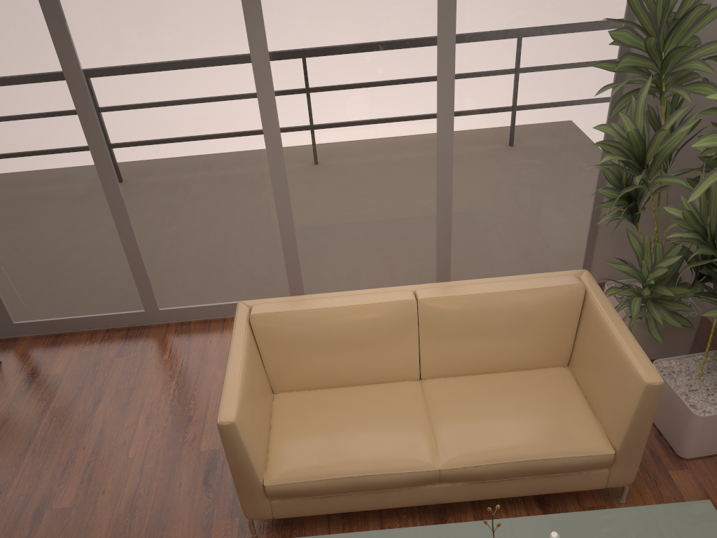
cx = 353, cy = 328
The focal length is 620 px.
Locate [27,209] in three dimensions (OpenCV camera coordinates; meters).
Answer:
(-2.01, -0.74, 3.82)

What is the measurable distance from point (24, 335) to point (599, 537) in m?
3.96

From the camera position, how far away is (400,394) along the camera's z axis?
3.04m

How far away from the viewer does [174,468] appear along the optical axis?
330cm

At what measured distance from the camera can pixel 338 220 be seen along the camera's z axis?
13.0 feet

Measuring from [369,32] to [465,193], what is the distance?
113 cm

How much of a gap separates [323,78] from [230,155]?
2.34ft

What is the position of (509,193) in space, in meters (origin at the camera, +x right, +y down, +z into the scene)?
(0.99, -0.86, 3.93)

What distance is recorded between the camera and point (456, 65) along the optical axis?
3.45 meters

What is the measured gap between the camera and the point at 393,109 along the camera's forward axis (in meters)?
3.57

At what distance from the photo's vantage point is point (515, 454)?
8.75 feet

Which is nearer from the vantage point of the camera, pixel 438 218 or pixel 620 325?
pixel 620 325

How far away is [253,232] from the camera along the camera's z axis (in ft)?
13.1

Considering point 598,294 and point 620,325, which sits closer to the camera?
point 620,325

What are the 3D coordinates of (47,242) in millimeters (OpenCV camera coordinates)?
(-1961, -553, 3960)

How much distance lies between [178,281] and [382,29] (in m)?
2.05

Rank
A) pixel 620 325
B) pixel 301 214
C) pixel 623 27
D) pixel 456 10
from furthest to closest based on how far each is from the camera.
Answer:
pixel 301 214
pixel 456 10
pixel 623 27
pixel 620 325

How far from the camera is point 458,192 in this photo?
154 inches

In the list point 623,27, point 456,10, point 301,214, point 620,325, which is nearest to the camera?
point 620,325

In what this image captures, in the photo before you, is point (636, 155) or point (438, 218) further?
point (438, 218)

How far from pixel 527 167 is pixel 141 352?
277 centimetres

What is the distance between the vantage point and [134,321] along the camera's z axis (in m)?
4.35

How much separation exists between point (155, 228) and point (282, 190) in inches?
33.7
